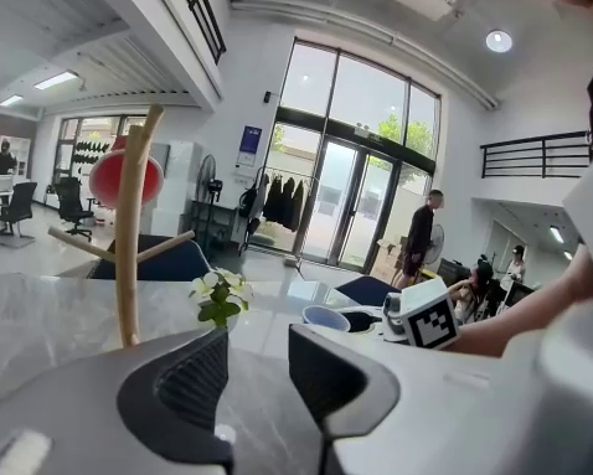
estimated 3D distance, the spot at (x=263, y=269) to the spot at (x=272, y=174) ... 1.60 m
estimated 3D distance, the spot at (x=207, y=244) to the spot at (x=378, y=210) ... 3.32 m
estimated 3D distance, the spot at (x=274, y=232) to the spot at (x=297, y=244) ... 0.50 m
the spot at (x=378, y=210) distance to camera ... 3.80 m
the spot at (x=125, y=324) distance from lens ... 0.14 m
